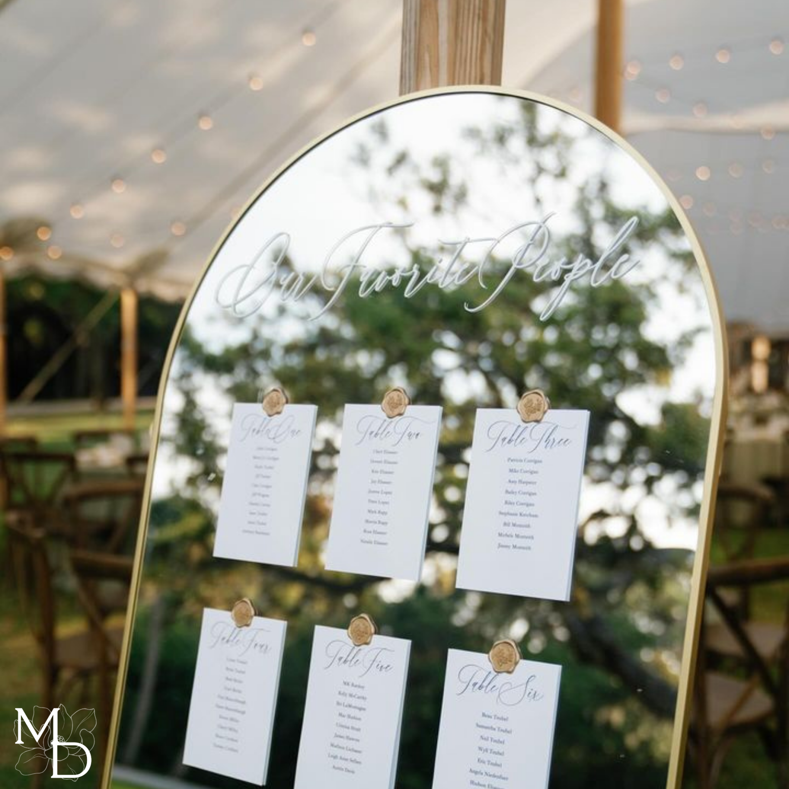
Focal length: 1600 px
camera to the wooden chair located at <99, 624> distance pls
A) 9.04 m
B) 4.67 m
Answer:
B
